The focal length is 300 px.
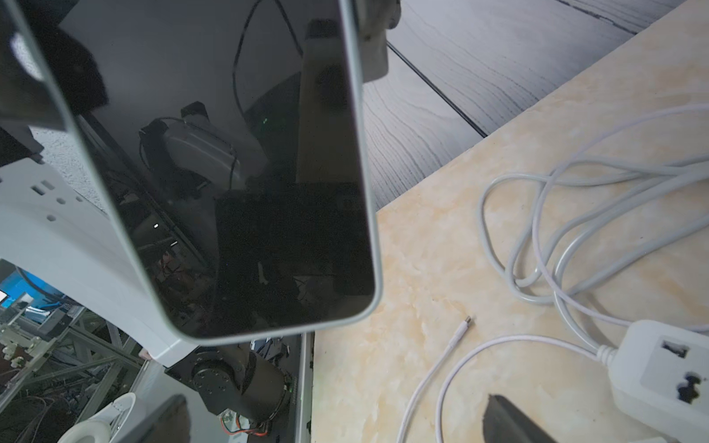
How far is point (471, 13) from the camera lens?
0.436 metres

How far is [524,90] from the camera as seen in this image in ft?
1.580

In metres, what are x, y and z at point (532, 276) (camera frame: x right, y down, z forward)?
(0.154, 0.045, 0.267)

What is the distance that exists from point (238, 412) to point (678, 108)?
53.1 centimetres

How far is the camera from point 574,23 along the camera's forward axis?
0.445 metres

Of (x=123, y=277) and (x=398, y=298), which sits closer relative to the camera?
(x=123, y=277)

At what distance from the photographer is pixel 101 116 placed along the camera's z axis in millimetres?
68

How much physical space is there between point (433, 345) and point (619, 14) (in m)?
0.501

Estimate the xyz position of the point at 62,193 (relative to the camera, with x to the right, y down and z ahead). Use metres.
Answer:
(-0.225, -0.020, 0.217)

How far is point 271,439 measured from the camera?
32.5cm

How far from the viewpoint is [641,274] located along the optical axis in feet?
0.765

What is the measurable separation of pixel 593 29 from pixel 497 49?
0.130 meters

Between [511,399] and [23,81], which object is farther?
[511,399]

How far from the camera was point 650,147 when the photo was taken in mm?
296

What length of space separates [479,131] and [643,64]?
19.2 cm

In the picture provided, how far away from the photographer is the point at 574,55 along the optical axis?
0.461m

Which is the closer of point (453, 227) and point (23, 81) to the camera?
point (23, 81)

